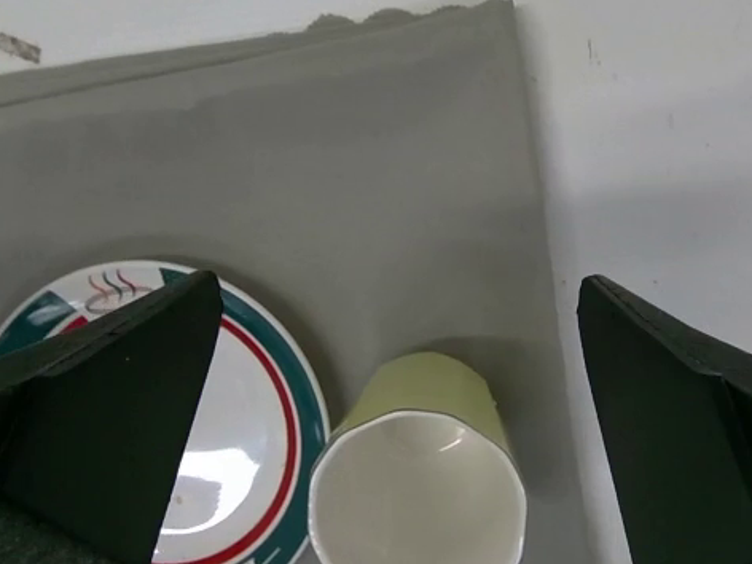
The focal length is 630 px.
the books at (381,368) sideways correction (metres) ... not visible
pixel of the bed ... not in the image
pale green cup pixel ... (419,501)
